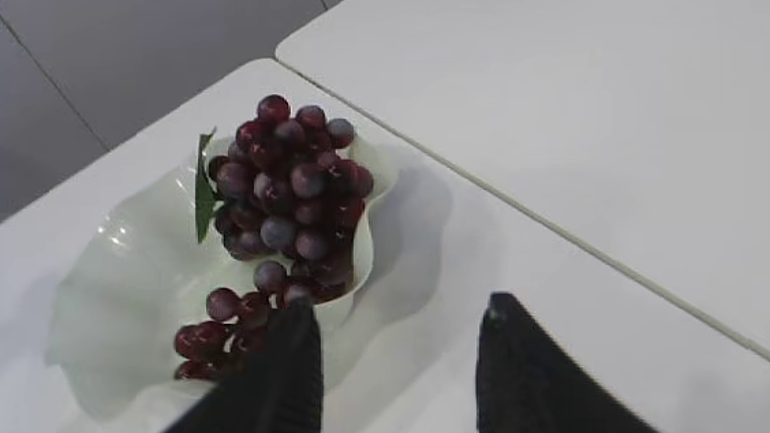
How far ahead of the fingertips is the grape at (x=283, y=193), measured along the gripper's pointing direction? A rough figure will do. Tell me briefly. Something like 9 inches.
On which side, left or right, of the fingers is the grape at (x=283, y=193)? Tell me briefly. Pretty sure it's left.
